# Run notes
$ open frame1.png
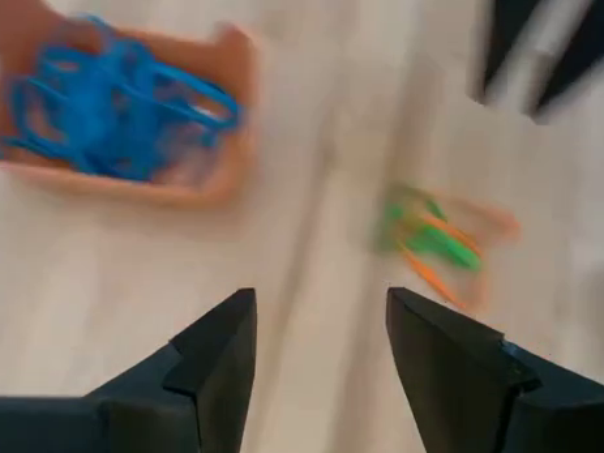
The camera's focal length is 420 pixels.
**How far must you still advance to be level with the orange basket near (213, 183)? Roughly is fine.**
17 centimetres

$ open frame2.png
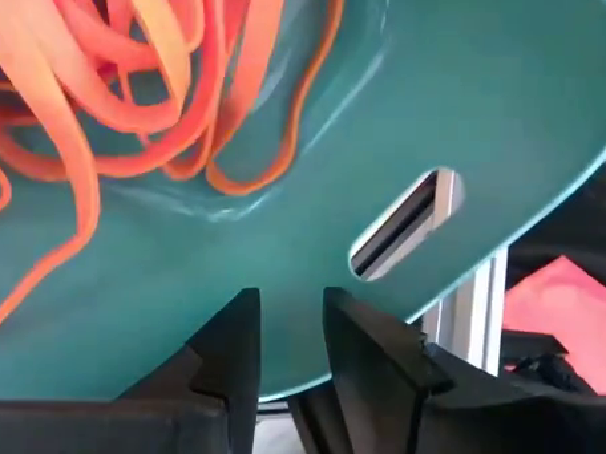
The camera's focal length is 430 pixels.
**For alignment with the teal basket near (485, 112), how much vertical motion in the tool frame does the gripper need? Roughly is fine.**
up 5 centimetres

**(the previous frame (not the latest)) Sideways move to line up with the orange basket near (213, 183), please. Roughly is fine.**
left 5 centimetres

